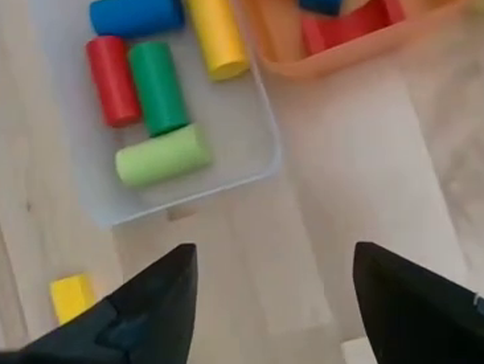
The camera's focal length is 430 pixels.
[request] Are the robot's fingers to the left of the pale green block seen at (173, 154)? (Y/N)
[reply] N
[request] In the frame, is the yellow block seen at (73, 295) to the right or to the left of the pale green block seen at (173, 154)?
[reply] left
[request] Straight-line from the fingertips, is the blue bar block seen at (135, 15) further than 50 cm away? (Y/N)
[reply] N
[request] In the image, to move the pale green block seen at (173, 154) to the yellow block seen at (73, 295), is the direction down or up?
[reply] down
